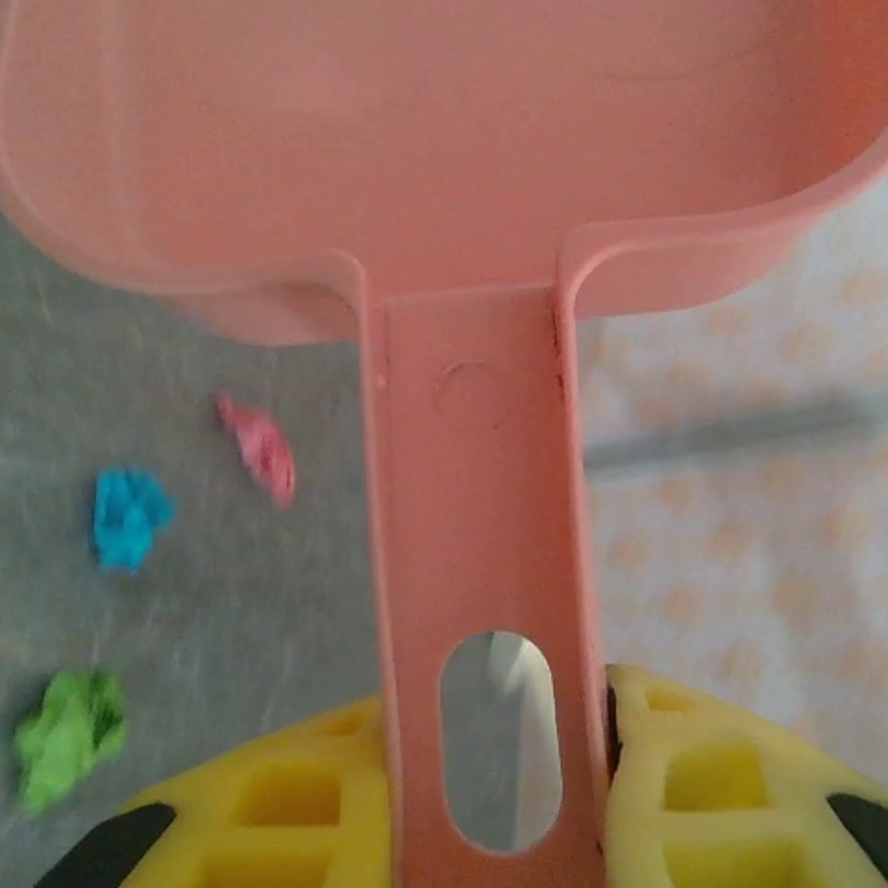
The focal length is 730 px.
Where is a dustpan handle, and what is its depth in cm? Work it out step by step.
Position in the image: (481, 554)
Endpoints: (377, 599), (588, 585)
Apparent span = sqrt((588 - 377)^2 + (599 - 585)^2) = 211 px
Physical span ≈ 2.4 cm
Depth = focal length * physical span / apparent span = 730 * 2.4 / 211 = 8.3 cm
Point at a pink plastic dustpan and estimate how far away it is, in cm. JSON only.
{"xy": [489, 174], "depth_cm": 12.1}
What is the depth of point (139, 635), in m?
0.445
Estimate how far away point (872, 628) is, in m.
0.716
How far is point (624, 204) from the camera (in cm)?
11.9
